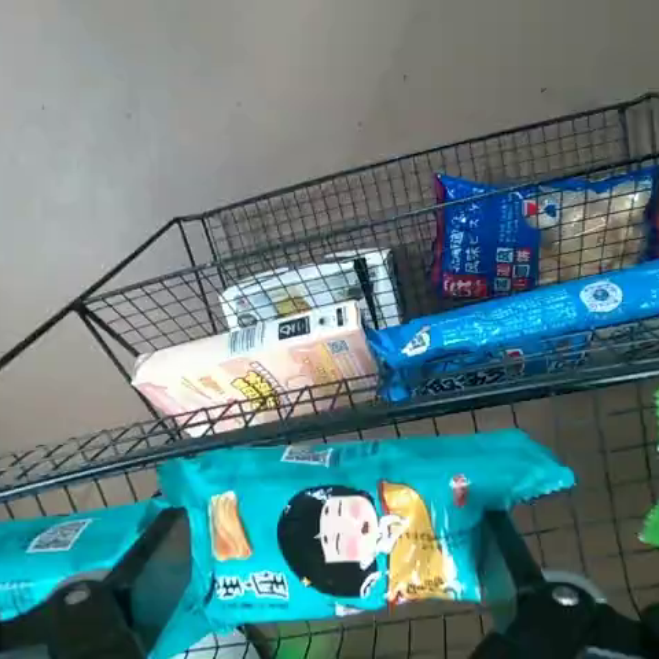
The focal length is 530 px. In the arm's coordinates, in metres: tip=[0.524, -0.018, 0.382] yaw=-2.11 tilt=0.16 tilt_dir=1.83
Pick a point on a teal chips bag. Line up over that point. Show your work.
Teal chips bag: at (365, 529)
Going straight down, the gripper lands at: (338, 518)
Offset right in the image ≈ 0.010 m
Offset up in the image ≈ 0.004 m
Image right, in the arm's axes = (cos(yaw), sin(yaw)) = (cos(-2.11), sin(-2.11)) = (-0.513, -0.858)
Image up, in the arm's axes = (-sin(yaw), cos(yaw)) = (0.858, -0.513)
Move = offset right × image right + offset up × image up = 0.010 × (-0.513, -0.858) + 0.004 × (0.858, -0.513) = (-0.002, -0.011) m
Target = tip + move = (0.524, -0.018) + (-0.002, -0.011) = (0.522, -0.029) m
Length of the move = √((-0.002)² + (-0.011)²) = 0.011 m
Lined up already (within 0.02 m)? 0.011 < 0.02, so yes
